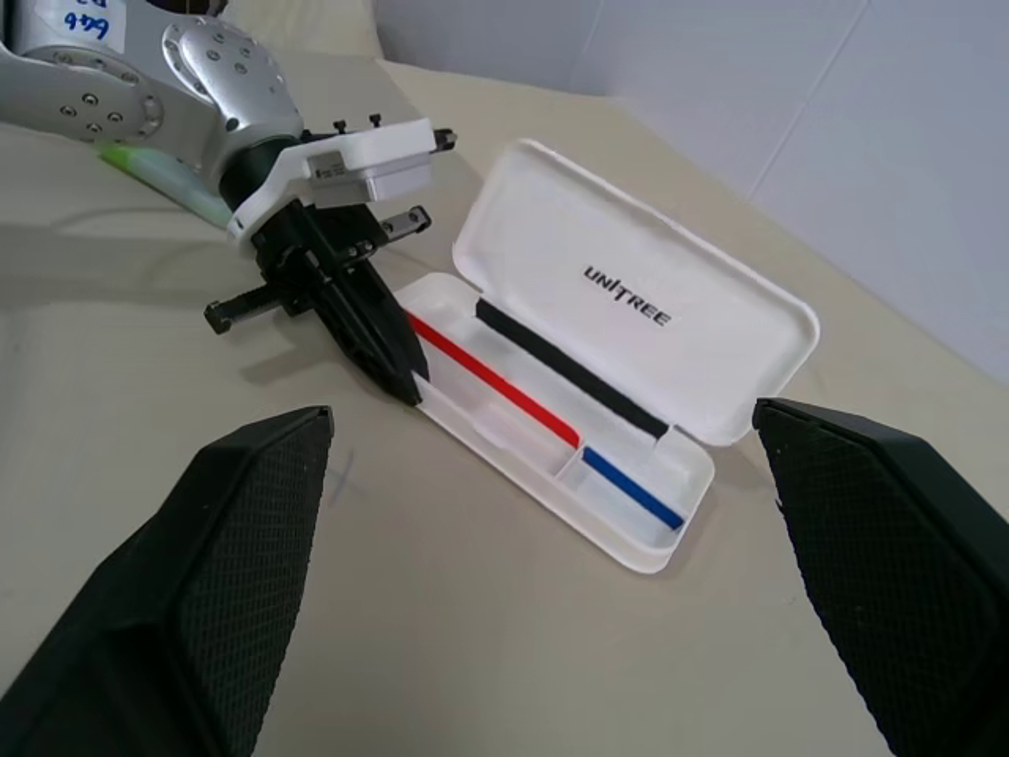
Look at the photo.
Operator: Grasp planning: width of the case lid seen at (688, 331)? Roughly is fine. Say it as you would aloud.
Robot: Eighty-nine millimetres
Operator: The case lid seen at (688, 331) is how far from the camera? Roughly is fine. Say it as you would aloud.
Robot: Three hundred ten millimetres
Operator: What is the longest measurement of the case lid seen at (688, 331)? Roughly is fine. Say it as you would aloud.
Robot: One hundred eighty-two millimetres
